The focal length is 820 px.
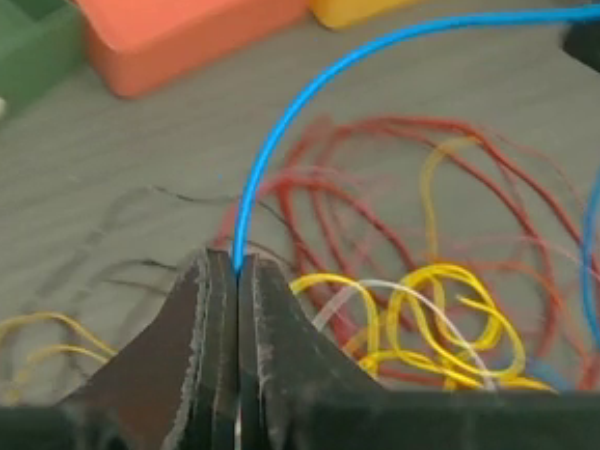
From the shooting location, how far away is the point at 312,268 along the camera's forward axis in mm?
556

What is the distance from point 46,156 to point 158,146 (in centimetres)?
8.0

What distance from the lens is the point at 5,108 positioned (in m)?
0.565

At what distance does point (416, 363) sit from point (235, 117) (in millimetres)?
223

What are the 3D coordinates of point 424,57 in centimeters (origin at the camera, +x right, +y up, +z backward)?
(10.0, 13.7, -66.0)

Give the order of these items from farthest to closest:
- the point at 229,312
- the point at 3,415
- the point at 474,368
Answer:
the point at 474,368, the point at 229,312, the point at 3,415

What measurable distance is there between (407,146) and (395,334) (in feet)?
0.502

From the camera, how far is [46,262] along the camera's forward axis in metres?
0.534

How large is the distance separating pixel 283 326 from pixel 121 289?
0.442m

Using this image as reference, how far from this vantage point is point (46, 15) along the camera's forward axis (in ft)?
1.961

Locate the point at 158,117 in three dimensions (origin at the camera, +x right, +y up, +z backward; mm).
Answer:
(-105, 81, -599)

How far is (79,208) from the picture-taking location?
555mm

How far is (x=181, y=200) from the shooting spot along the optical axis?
0.569 meters

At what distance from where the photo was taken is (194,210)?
0.566 m

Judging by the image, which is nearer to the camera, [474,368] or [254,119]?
[474,368]

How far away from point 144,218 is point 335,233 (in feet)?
0.435

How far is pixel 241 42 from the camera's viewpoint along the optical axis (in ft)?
2.068

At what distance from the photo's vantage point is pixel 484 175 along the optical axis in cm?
61.2

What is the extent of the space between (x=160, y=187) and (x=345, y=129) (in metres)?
0.146

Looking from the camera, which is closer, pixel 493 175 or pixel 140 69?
pixel 140 69

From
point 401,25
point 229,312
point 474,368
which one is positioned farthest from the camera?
point 401,25

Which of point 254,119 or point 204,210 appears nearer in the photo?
point 204,210

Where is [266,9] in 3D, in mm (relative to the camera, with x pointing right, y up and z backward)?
(-26, 165, -613)
